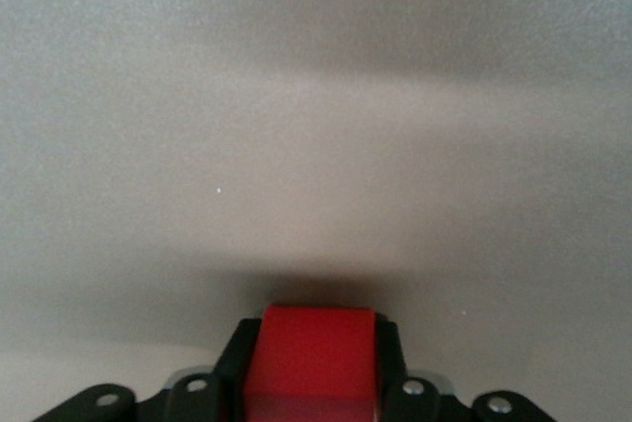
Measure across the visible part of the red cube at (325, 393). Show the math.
Physical size ≈ 3.5 cm
Edge pixels: (242, 390), (377, 395)
Apparent size = √((377 − 242)² + (395 − 390)²) = 135 px
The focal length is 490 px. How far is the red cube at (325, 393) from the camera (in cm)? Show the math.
Distance = focal length × physical size ÷ apparent size = 490 × 3.5 ÷ 135 = 12.7 cm
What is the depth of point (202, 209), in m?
0.14
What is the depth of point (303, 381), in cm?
12.9
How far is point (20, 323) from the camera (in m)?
0.17
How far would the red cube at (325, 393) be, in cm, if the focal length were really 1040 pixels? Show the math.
Distance = focal length × physical size ÷ apparent size = 1040 × 3.5 ÷ 135 = 27.0 cm
